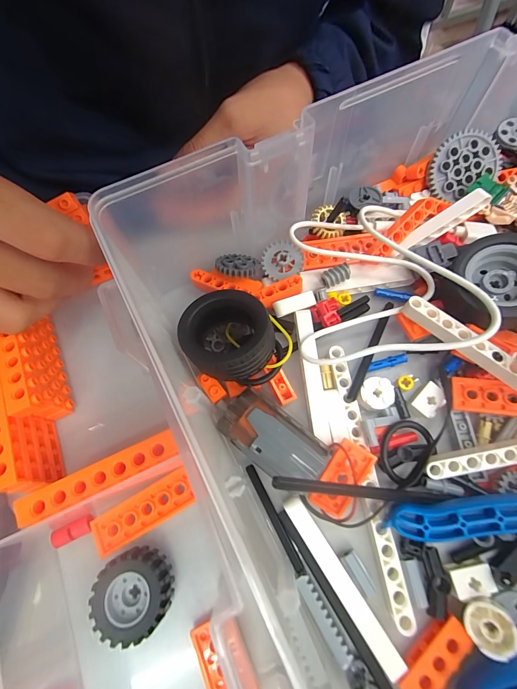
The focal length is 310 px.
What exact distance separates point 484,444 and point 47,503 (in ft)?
0.61

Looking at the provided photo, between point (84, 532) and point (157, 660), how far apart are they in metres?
0.06

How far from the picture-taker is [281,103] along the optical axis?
0.20 m

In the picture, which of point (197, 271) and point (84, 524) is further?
point (197, 271)

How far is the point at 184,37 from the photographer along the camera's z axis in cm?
18.3

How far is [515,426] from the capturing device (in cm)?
14.1

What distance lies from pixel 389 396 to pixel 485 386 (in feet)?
0.15

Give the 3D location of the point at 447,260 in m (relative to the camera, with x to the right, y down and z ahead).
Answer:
(0.095, -0.042, 0.157)

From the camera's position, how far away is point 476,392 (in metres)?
0.15

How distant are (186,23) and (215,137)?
0.06m

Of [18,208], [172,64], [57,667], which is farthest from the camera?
[172,64]

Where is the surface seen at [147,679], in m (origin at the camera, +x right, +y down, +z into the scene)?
(-0.045, 0.135, 0.125)

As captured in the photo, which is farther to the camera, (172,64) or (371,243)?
(172,64)

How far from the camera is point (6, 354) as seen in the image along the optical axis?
0.14 metres

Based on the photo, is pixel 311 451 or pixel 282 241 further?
pixel 282 241

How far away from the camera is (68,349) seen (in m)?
0.18

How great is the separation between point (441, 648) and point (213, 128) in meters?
0.28

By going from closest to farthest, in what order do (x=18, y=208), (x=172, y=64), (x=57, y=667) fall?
1. (x=18, y=208)
2. (x=57, y=667)
3. (x=172, y=64)

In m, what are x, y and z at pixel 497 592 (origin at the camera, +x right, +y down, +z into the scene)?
(0.094, 0.098, 0.123)

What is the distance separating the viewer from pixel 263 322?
0.14 metres

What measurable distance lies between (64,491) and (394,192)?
227 millimetres

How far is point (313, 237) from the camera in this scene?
0.606 feet

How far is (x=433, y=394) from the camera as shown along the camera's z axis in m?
0.15
